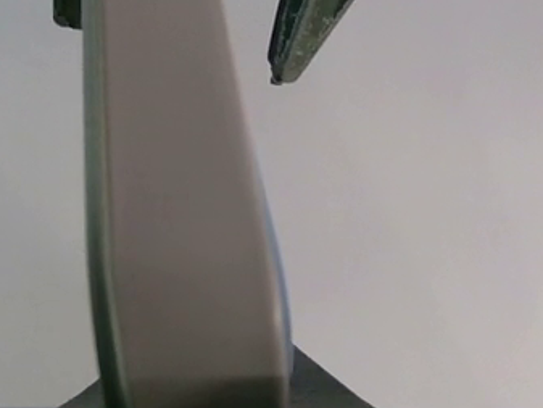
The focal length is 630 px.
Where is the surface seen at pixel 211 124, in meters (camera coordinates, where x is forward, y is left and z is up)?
(0.068, 0.007, 0.008)

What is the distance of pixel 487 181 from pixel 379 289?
0.533ft

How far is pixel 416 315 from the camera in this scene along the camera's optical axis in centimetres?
68.7

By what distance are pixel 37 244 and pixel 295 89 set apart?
0.306 metres

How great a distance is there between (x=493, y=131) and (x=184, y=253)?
67.9 cm

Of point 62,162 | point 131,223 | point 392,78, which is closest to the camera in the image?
point 131,223

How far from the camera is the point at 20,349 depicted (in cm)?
62.4

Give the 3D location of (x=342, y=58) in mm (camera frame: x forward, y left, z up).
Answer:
(659, -71, 148)

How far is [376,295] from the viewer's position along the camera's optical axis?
2.226 feet

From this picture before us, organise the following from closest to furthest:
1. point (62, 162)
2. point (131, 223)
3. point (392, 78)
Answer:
point (131, 223), point (62, 162), point (392, 78)

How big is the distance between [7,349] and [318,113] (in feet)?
1.316

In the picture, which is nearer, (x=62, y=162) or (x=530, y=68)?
(x=62, y=162)

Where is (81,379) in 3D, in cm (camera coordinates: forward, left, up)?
(63.5, 19.8, -18.3)

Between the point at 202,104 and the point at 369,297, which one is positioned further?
the point at 369,297

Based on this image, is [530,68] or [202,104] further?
[530,68]

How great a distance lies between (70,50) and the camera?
0.616m

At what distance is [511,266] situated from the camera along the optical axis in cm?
70.0

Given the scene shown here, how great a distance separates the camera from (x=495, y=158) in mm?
690

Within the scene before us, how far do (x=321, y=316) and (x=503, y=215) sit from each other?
224 millimetres

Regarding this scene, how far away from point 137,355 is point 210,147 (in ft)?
0.076

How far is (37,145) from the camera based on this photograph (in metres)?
0.616

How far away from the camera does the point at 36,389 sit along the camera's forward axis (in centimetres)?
62.9

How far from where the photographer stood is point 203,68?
2.81 inches
